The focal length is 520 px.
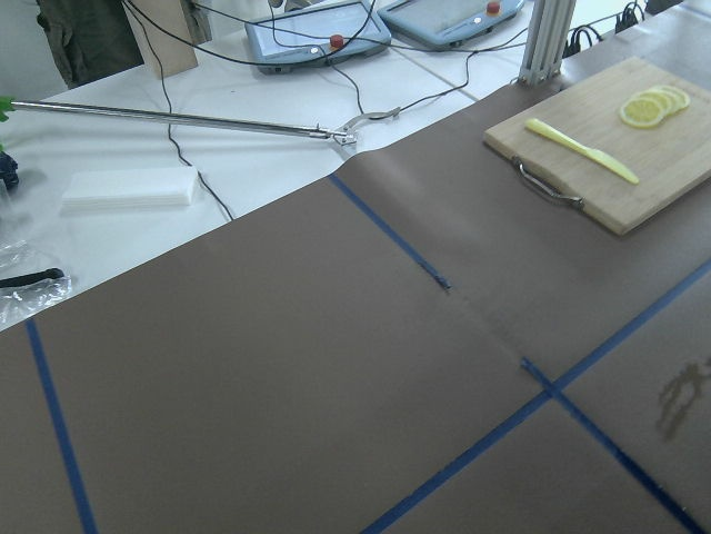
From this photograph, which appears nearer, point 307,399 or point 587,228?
point 307,399

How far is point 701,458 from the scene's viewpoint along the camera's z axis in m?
0.462

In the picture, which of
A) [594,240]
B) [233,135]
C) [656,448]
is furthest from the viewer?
[233,135]

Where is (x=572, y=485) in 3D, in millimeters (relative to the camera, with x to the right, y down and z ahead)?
(188, 186, 446)

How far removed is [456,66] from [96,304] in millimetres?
910

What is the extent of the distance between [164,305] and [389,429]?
0.284 meters

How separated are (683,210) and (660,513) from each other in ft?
1.353

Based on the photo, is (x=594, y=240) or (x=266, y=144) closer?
(x=594, y=240)

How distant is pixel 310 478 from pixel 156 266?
1.043 feet

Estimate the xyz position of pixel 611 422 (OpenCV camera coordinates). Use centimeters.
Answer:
(24.1, 14.3, 48.6)

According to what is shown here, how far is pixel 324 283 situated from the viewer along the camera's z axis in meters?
0.599

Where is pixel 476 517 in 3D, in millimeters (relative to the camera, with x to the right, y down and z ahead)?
(100, 206, 429)

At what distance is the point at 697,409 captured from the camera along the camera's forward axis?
49.4 cm

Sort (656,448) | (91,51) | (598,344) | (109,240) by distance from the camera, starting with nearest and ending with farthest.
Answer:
(656,448)
(598,344)
(109,240)
(91,51)

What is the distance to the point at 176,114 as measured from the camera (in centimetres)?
98.6

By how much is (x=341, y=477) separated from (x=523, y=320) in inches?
10.19

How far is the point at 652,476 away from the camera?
45.2 cm

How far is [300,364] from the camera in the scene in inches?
20.76

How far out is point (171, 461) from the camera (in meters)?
0.460

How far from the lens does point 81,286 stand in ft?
2.399

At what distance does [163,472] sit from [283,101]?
0.798m

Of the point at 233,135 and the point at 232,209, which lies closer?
the point at 232,209

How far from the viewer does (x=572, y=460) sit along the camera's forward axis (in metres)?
0.461
